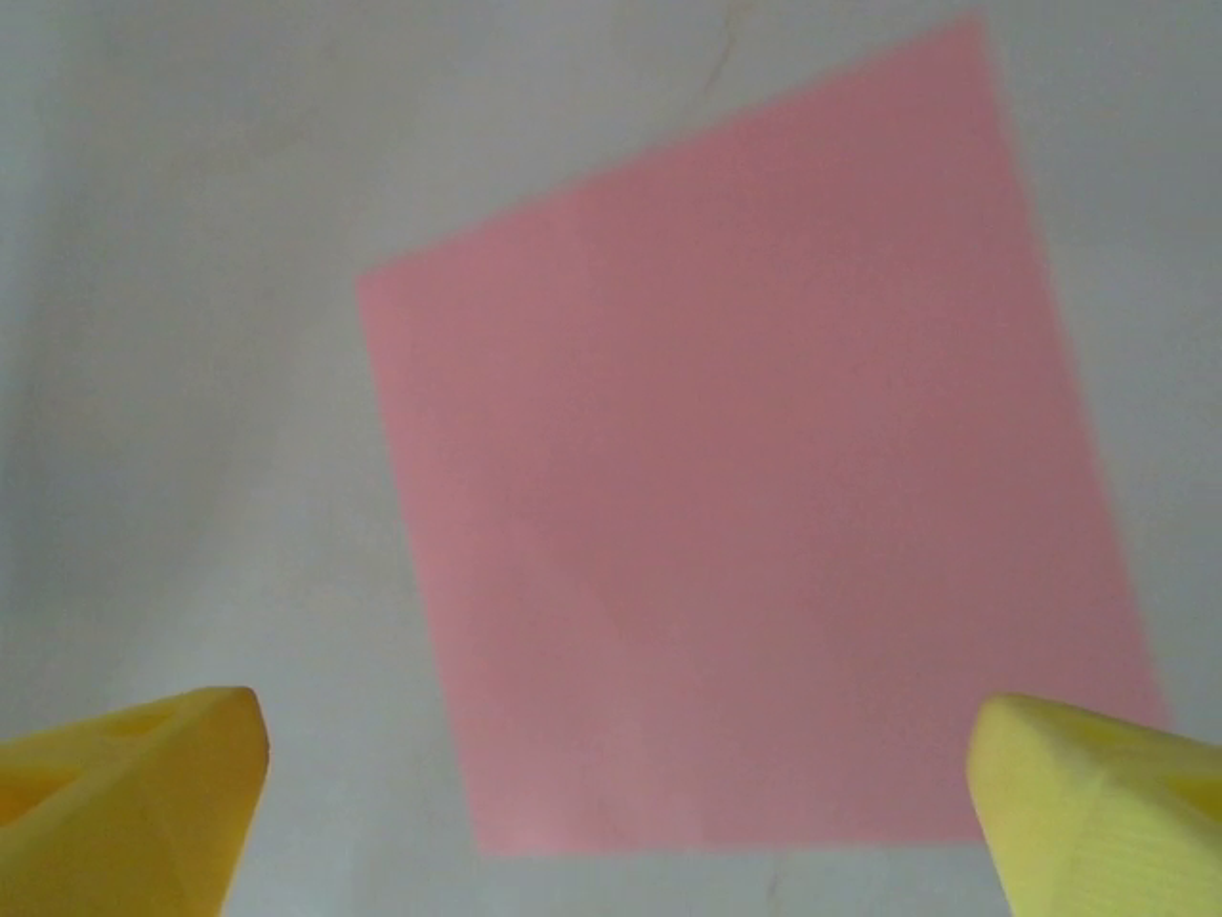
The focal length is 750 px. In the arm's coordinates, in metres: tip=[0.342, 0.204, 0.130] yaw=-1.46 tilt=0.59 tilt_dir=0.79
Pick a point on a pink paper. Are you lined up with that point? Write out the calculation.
Pink paper: pixel (739, 444)
Spot straight below the gripper: (782, 579)
Error right in the image ~ -0.012 m
Error up in the image ~ 0.037 m
Image right, in the arm's axes = (cos(yaw), sin(yaw)) = (cos(-1.46), sin(-1.46)) = (0.111, -0.994)
Image up, in the arm's axes = (-sin(yaw), cos(yaw)) = (0.994, 0.111)
Move = error right * image right + error up * image up = -0.012 * (0.111, -0.994) + 0.037 * (0.994, 0.111) = (0.035, 0.016) m
New position = tip + move = (0.342, 0.204) + (0.035, 0.016) = (0.377, 0.220) m
Length of the move = sqrt(0.035**2 + 0.016**2) = 0.038 m
Lined up (within 0.02 m)? 0.038 >= 0.02, so no
